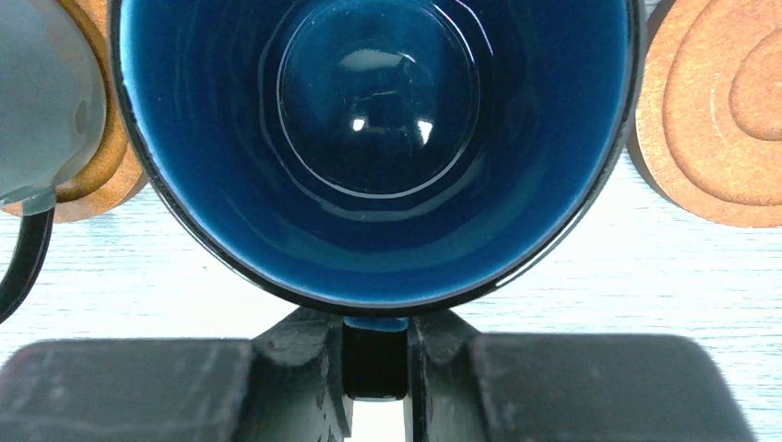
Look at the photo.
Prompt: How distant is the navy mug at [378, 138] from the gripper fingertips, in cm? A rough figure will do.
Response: 5cm

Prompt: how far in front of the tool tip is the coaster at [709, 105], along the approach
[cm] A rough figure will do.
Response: 5cm

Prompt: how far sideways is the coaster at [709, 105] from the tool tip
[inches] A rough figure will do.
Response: right 5in

